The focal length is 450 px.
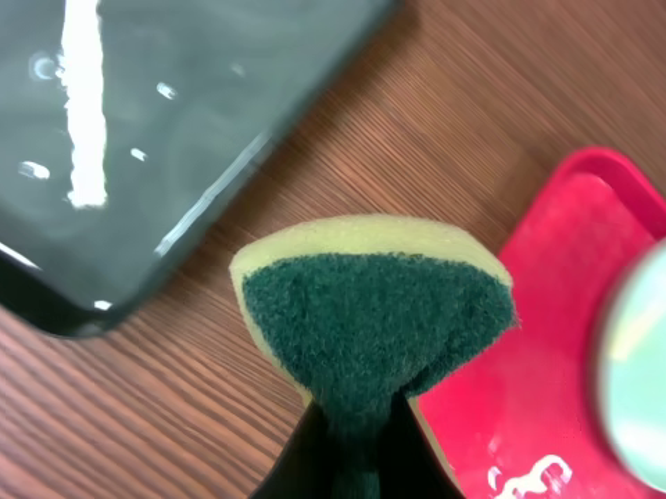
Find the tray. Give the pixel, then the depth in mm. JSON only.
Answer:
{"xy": [543, 374], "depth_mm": 281}

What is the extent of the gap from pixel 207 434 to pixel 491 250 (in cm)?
19.4

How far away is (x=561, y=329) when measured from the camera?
0.287 meters

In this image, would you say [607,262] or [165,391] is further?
[607,262]

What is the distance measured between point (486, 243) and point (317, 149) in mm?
120

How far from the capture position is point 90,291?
21.5 centimetres

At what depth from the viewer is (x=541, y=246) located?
28.6 centimetres

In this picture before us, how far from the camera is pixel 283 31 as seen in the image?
0.810 feet

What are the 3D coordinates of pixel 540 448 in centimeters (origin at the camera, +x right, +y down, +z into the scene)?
(13.3, 12.8, 27.9)

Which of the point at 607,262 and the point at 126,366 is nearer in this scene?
the point at 126,366

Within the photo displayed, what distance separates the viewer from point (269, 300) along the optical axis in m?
0.078

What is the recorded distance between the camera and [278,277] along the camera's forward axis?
0.078 m

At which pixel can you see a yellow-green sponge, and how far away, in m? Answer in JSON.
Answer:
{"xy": [375, 312], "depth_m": 0.077}

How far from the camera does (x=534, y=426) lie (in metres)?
0.278

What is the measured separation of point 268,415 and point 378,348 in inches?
7.01

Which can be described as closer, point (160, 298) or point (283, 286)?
point (283, 286)

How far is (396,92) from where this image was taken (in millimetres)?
266

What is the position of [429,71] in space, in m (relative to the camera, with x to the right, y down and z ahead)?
(0.059, -0.110, 0.273)

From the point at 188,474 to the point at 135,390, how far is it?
0.163 feet
